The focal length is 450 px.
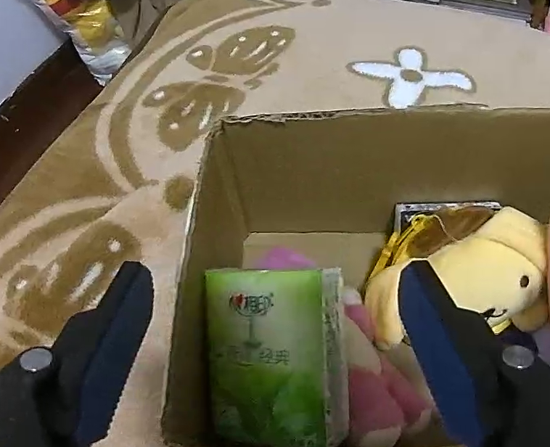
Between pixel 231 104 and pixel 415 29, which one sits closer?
pixel 231 104

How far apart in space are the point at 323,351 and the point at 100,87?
1.271 meters

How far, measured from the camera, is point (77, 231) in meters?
0.320

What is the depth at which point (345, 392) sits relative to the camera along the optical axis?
0.171 meters

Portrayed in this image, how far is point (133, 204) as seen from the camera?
1.022 feet

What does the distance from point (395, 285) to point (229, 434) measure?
0.108m

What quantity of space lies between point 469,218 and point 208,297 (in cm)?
12.9

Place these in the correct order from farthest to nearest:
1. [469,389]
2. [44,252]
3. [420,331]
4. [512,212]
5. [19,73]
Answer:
1. [19,73]
2. [44,252]
3. [512,212]
4. [420,331]
5. [469,389]

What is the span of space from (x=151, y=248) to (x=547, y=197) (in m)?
0.259

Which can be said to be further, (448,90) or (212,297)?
(448,90)

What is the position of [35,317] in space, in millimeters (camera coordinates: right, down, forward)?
(-164, 71, 275)

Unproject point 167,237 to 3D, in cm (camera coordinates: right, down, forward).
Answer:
(-7.2, 1.1, 29.8)

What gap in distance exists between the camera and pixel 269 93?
378 millimetres

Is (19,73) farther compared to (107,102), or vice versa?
(19,73)

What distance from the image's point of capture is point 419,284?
101 mm

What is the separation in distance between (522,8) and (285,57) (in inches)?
35.53

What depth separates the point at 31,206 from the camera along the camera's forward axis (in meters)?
0.345

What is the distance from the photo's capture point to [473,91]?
358mm

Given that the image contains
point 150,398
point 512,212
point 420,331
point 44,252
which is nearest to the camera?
point 420,331

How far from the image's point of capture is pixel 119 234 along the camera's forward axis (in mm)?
303

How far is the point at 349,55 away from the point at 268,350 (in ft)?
1.061

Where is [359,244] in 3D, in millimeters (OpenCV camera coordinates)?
(53, 14, 279)

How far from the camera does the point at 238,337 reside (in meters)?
0.170
